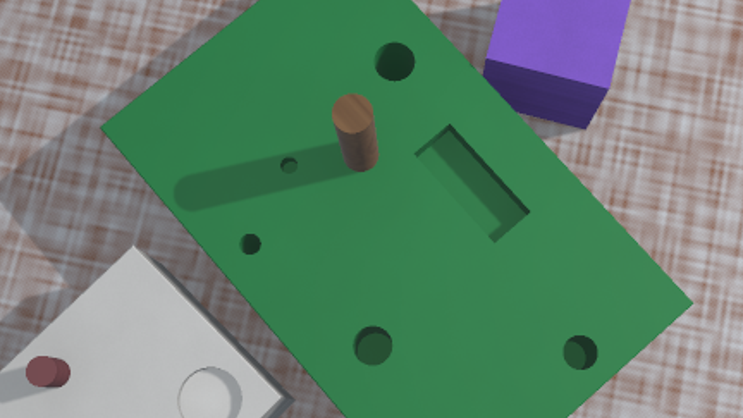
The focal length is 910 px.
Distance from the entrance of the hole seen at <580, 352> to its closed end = 0.025 m
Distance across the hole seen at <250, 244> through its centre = 0.008 m
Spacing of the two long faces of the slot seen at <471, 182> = 0.019 m
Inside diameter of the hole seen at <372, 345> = 0.015 m
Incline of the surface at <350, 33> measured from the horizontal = 0°
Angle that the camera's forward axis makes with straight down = 14°
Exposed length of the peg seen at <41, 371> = 0.013 m
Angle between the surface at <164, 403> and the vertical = 90°
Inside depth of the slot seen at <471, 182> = 0.009 m
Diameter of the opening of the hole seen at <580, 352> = 0.013 m
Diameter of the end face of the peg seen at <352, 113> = 0.014 m
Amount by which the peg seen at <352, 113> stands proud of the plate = 0.048 m
